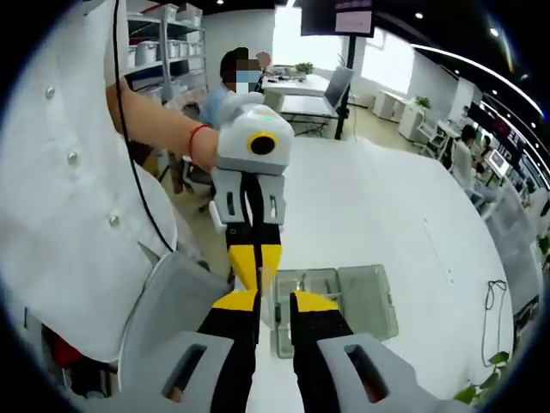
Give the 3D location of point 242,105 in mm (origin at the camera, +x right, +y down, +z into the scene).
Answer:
(-32, -101, 152)

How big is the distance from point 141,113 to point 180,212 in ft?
4.248

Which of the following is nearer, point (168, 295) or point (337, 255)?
point (168, 295)

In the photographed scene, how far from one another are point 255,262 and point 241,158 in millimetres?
98

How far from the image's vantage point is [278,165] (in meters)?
0.186

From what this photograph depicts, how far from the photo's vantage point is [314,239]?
41.1 cm

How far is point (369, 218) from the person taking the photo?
45.7 centimetres

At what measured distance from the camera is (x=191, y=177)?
3.637 ft

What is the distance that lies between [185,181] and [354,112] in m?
4.050

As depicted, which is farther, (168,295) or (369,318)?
(369,318)

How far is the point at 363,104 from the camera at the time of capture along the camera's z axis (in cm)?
395.2

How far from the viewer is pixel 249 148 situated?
0.515ft

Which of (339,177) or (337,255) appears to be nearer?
(337,255)

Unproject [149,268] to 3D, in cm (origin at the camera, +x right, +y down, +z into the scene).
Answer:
(-16.5, 7.6, 18.7)

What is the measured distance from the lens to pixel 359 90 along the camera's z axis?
369.6 cm

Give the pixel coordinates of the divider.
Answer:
(269, 297)

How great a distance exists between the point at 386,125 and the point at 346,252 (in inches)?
168.63

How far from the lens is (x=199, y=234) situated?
1.241 metres

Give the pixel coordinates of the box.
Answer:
(344, 310)
